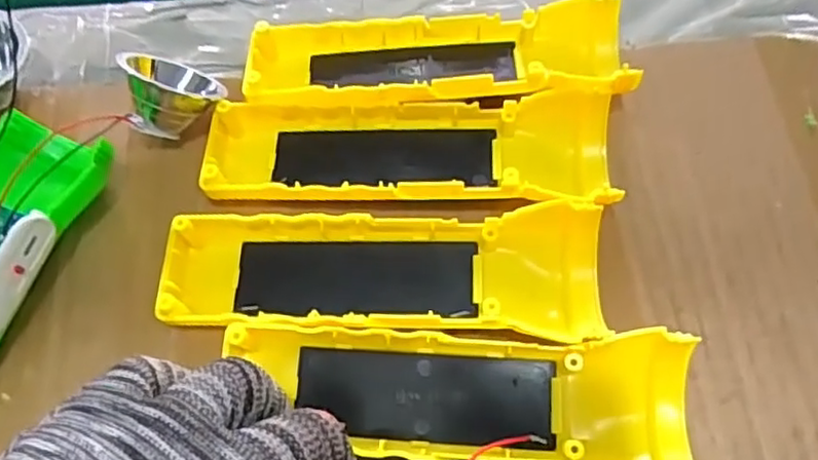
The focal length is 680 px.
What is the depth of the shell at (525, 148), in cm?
27.6
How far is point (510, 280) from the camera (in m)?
0.24
